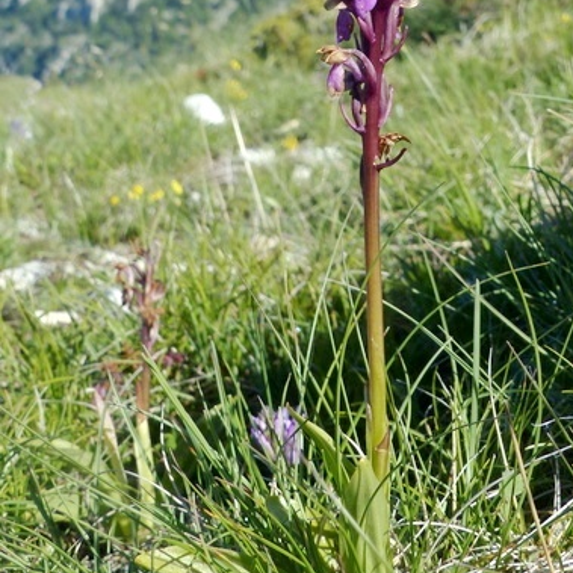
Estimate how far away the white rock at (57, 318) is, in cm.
82.1
